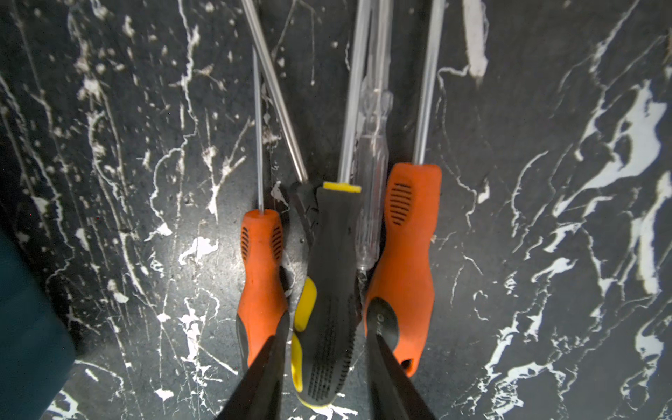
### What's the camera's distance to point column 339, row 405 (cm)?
About 16.4cm.

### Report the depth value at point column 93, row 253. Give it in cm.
Maybe 11.6cm.

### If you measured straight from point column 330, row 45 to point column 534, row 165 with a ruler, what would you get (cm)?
Somewhere around 10.4cm.

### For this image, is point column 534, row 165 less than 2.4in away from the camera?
no

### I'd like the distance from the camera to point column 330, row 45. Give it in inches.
Roughly 3.5in from the viewpoint.

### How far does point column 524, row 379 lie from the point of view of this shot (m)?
0.162m, roughly.

